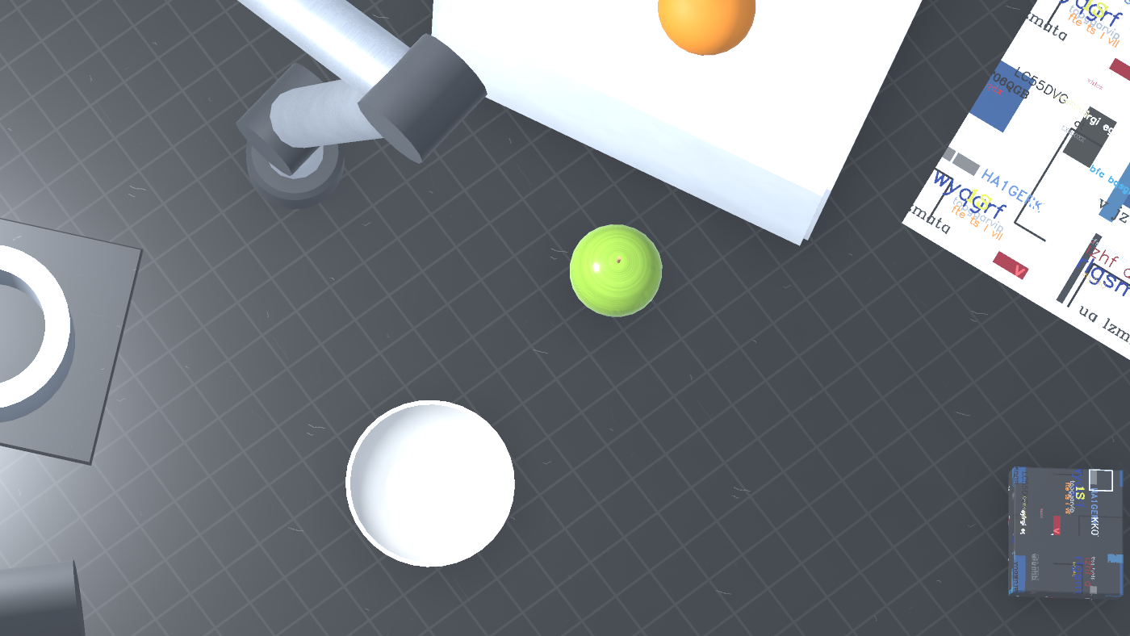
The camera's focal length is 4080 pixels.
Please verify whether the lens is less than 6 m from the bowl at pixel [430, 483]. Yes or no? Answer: Yes
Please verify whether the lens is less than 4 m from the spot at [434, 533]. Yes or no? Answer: Yes
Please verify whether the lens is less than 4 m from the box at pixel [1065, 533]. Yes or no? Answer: Yes
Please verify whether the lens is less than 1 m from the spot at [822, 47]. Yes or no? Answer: No
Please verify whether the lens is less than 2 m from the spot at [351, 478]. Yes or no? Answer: No
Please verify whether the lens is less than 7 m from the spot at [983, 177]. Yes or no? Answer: Yes
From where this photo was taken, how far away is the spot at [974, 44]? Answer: 2.96 m
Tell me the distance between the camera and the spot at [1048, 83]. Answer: 2.95 m
